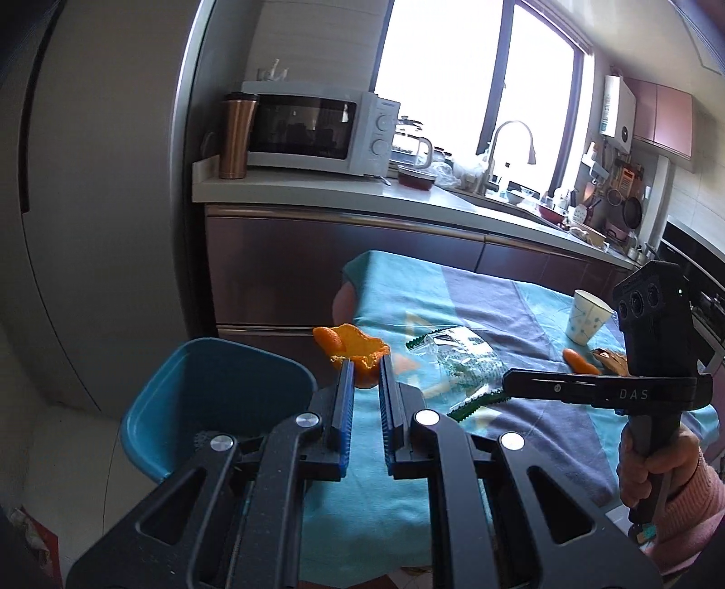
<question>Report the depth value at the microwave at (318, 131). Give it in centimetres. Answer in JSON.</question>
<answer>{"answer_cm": 65.0}</answer>
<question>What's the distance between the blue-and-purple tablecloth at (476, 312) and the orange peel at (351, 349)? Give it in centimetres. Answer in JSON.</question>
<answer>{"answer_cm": 31.1}</answer>
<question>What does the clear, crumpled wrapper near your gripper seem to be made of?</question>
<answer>Thin plastic</answer>
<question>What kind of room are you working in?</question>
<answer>A kitchen</answer>
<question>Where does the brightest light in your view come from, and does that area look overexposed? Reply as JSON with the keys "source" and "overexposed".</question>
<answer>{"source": "window", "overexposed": true}</answer>
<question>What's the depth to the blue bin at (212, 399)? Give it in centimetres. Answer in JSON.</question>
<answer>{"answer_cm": 33.3}</answer>
